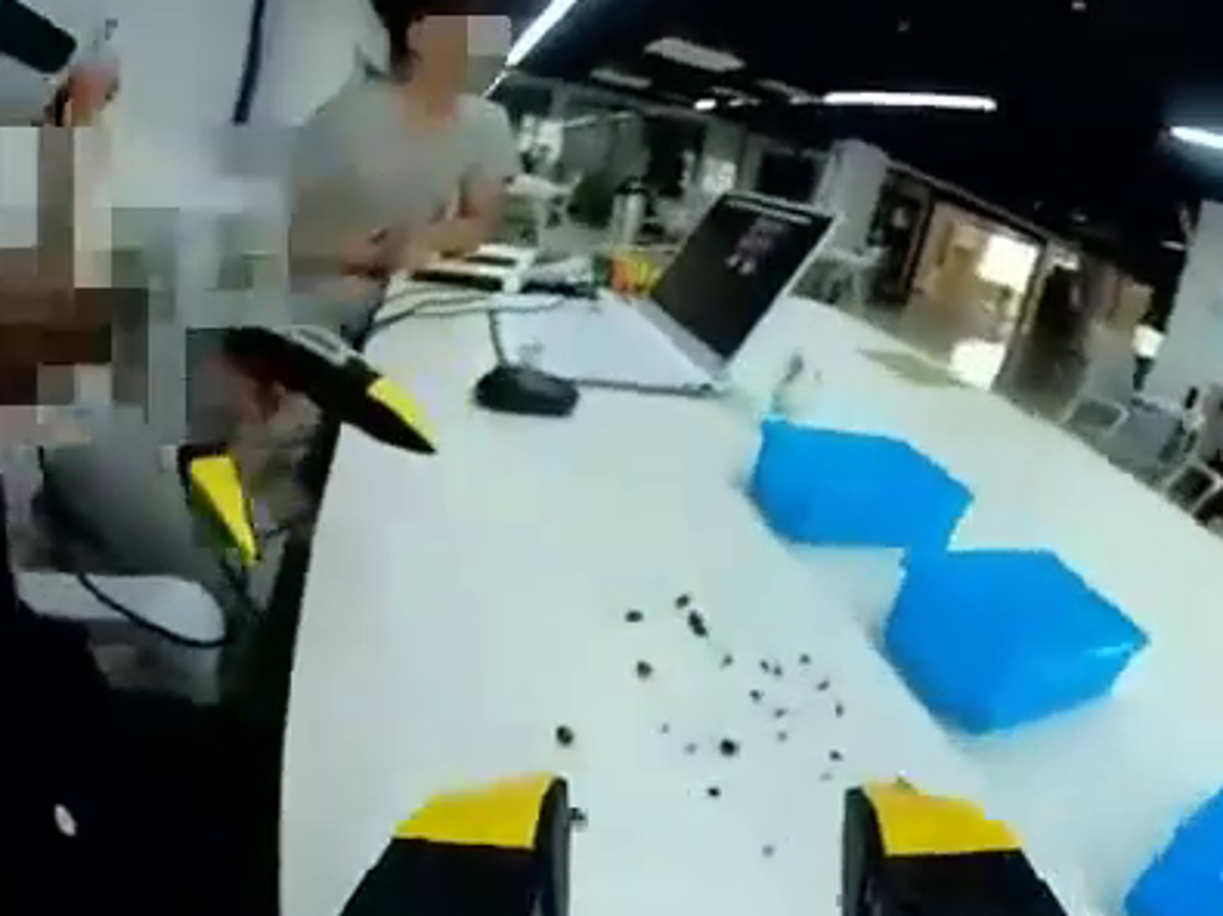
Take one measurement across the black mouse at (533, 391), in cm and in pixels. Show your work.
Real size ≈ 9.2 cm
Edge pixels: (478, 384), (577, 398)
Size in the image = sqrt((577 - 478)^2 + (398 - 384)^2) = 100 px
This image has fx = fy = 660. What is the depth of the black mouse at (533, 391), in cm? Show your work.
Depth = focal length * real size / size in the image = 660 * 9.2 / 100 = 60.7 cm
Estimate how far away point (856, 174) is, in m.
4.52
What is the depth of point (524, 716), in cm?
27.2
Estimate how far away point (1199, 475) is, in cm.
202.5
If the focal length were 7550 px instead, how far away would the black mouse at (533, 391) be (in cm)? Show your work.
Depth = focal length * real size / size in the image = 7550 * 9.2 / 100 = 694.6 cm
